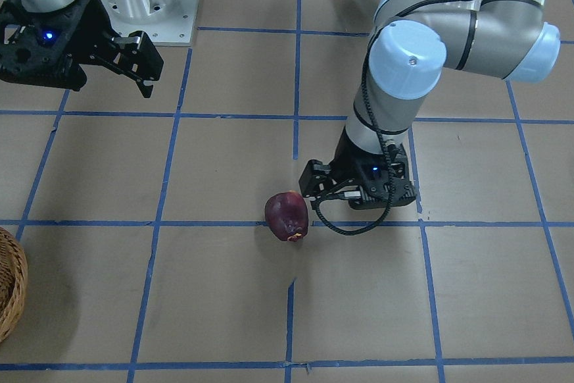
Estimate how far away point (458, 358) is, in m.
0.748
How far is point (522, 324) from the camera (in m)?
0.780
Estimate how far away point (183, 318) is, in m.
0.764
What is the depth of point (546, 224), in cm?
87.3
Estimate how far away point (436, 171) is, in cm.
92.4
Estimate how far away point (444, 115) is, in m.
0.990
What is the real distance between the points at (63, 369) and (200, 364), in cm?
21.1
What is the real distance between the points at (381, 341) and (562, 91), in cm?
69.1
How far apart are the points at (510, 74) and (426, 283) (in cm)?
41.1
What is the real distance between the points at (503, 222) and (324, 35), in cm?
58.0
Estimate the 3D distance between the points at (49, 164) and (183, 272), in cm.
36.0
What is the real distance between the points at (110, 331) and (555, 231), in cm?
80.6
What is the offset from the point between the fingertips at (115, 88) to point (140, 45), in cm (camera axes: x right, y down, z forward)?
7.1, -3.4, -9.1
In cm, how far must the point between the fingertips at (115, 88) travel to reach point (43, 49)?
17.8
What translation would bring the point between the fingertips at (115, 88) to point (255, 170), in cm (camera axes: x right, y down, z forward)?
13.2, 11.6, 30.8
